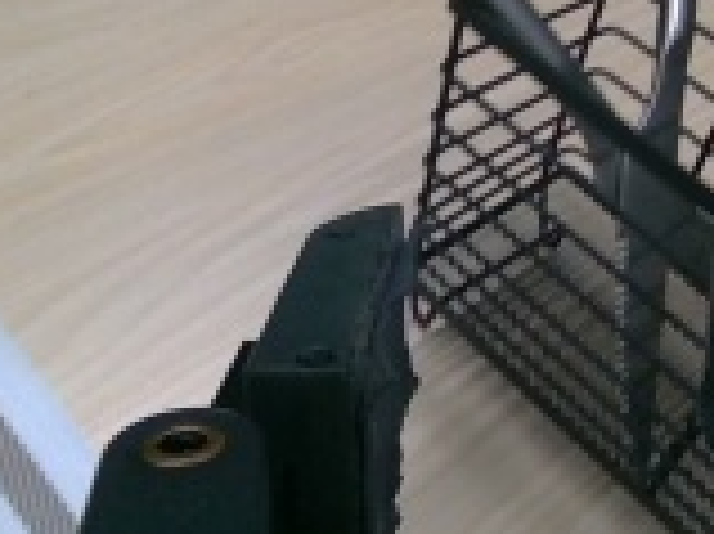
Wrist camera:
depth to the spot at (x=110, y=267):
336 millimeters.
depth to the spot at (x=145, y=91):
391 millimeters.
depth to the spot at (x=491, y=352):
320 millimeters.
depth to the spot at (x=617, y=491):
295 millimeters.
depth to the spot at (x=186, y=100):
389 millimeters.
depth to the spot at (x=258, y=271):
338 millimeters.
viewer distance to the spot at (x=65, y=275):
332 millimeters.
